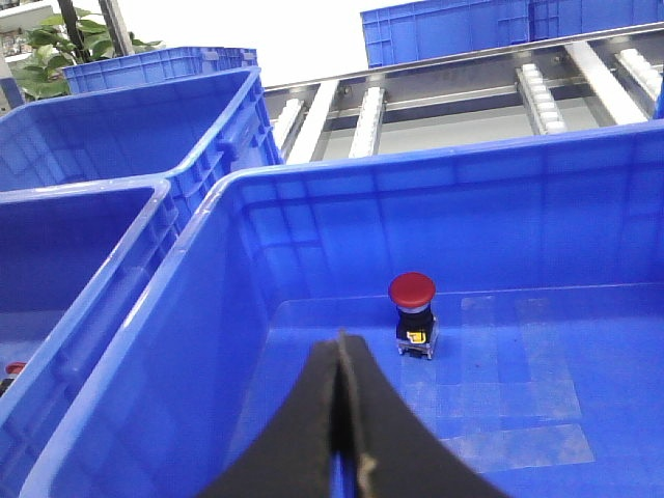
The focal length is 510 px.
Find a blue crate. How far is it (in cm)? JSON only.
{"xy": [535, 233], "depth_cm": 45.9}
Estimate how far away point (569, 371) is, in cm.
42.7
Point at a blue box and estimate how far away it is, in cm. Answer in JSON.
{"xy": [192, 130], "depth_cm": 82.1}
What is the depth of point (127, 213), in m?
0.518
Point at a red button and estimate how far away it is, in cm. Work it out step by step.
Location: (411, 289)
Edges: (389, 289), (435, 289)
Apparent size = 435 - 389 = 46 px
Physical size ~ 3.8 cm
Distance = focal length * physical size / apparent size = 510 * 3.8 / 46 = 42.1 cm
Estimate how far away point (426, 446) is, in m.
0.072
